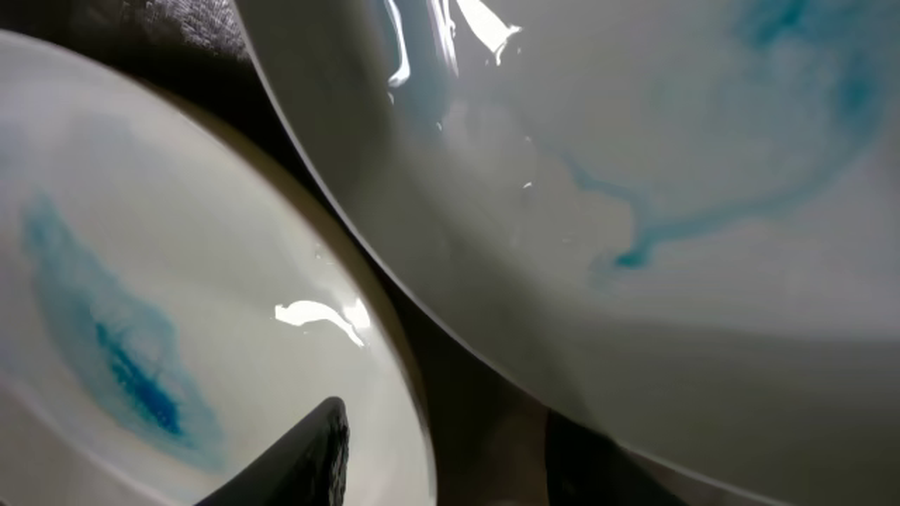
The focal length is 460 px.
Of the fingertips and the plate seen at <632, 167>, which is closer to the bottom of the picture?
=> the fingertips
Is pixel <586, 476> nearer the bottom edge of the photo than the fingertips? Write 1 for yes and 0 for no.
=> 1
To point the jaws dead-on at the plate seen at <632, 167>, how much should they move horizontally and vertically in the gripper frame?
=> 3.5 centimetres to the right, 5.0 centimetres up
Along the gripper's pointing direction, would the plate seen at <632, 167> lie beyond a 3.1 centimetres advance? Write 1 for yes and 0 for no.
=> 0
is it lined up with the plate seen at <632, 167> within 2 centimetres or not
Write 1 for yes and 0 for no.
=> 0
